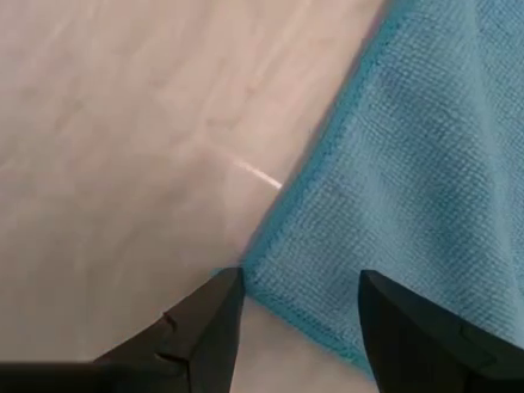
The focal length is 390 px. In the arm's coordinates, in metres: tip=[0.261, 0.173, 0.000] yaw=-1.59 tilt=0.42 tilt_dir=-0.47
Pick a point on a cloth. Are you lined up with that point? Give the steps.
Cloth: pixel (302, 277)
Spot straight below the gripper: (297, 280)
Offset right in the picture ~ 0.002 m
Offset up in the picture ~ 0.001 m
Picture right, in the arm's axes = (cos(yaw), sin(yaw)) = (cos(-1.59), sin(-1.59)) = (-0.019, -1.000)
Picture up, in the arm's axes = (-sin(yaw), cos(yaw)) = (1.000, -0.019)
Move = offset right * picture right + offset up * picture up = 0.002 * (-0.019, -1.000) + 0.001 * (1.000, -0.019) = (0.001, -0.002) m
New position = tip + move = (0.261, 0.173) + (0.001, -0.002) = (0.262, 0.171) m
Distance to move = sqrt(0.001**2 + (-0.002)**2) = 0.002 m
Lined up (within 0.02 m)? 0.002 < 0.02, so yes
